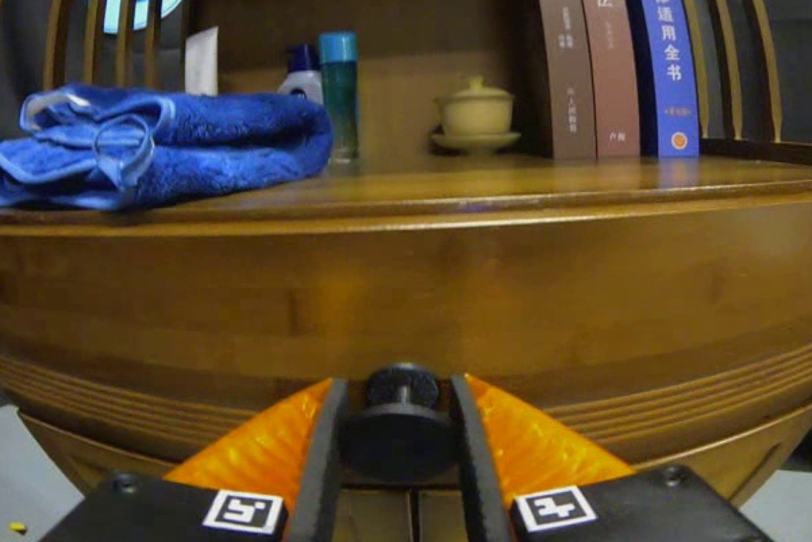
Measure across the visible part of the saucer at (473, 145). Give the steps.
Physical span ≈ 7.2 cm
Edge pixels: (435, 143), (512, 142)
Span in pixels = √((512 - 435)² + (143 - 142)²) = 77 px
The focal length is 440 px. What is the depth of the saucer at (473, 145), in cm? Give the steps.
Distance = focal length · physical span / span in pixels = 440 · 7.2 / 77 = 41.1 cm
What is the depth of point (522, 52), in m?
0.429
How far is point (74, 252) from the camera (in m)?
0.146
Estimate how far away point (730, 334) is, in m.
0.144
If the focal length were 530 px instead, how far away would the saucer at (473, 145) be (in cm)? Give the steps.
Distance = focal length · physical span / span in pixels = 530 · 7.2 / 77 = 49.6 cm
